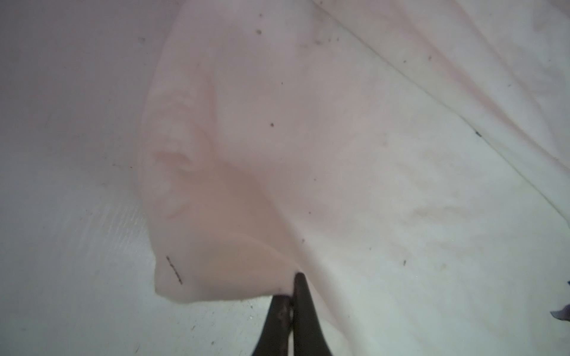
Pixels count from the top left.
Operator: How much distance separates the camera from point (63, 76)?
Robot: 10.0 cm
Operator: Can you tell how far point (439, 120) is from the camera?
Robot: 14.3 cm
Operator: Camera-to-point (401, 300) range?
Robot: 15.2 cm
